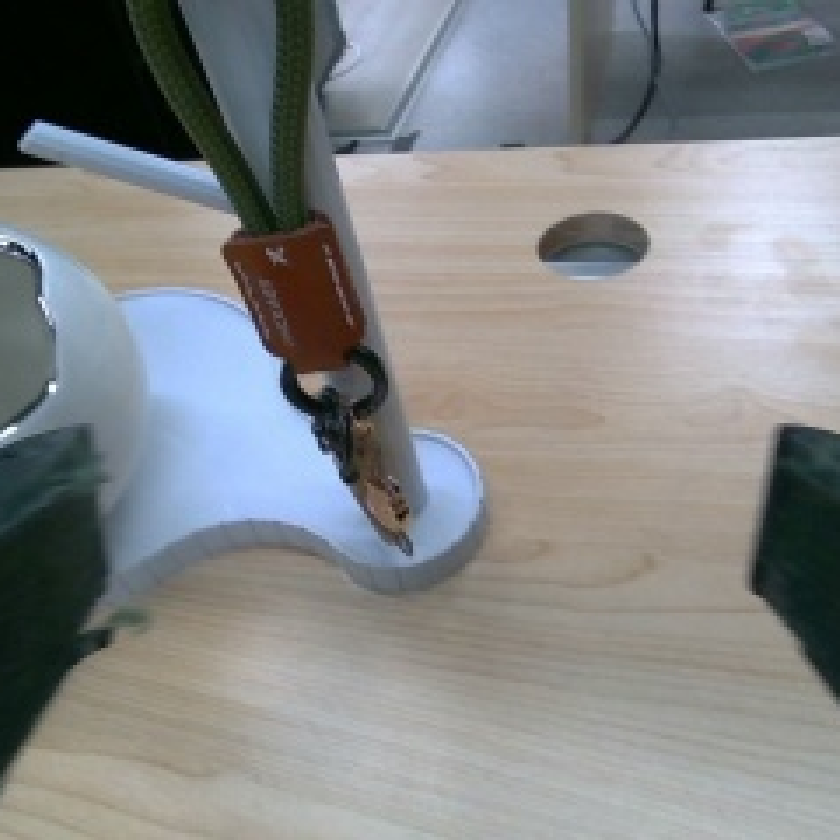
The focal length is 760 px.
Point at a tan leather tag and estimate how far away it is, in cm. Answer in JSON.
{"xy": [288, 267], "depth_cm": 16.4}
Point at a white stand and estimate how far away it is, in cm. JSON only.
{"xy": [236, 488], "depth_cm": 28.5}
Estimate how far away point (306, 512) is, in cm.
26.9
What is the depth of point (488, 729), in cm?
22.1
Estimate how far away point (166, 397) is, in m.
0.329
